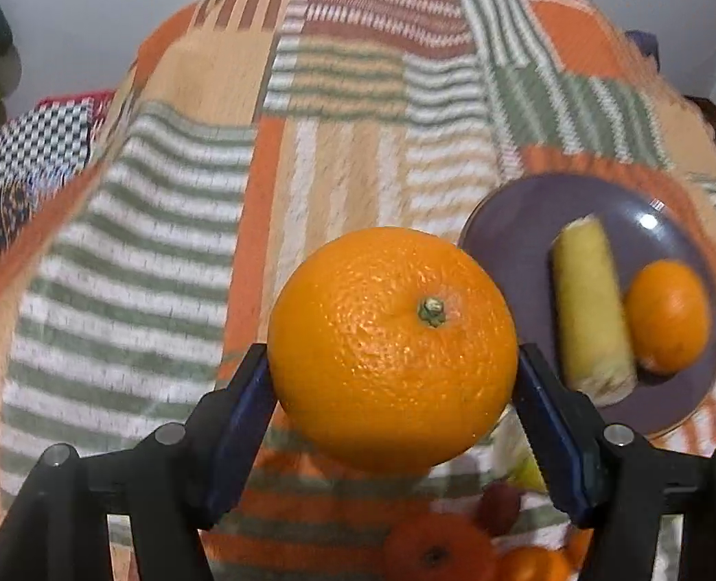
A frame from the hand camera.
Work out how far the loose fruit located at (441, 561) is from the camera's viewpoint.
The loose fruit located at (441, 561) is at a depth of 13.3 centimetres.
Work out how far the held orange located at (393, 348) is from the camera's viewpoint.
The held orange located at (393, 348) is at a depth of 9.7 centimetres.
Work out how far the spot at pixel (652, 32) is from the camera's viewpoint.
The spot at pixel (652, 32) is at a depth of 113.2 centimetres.
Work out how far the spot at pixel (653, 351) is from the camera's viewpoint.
The spot at pixel (653, 351) is at a depth of 18.3 centimetres.
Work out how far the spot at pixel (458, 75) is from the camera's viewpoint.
The spot at pixel (458, 75) is at a depth of 33.9 centimetres.
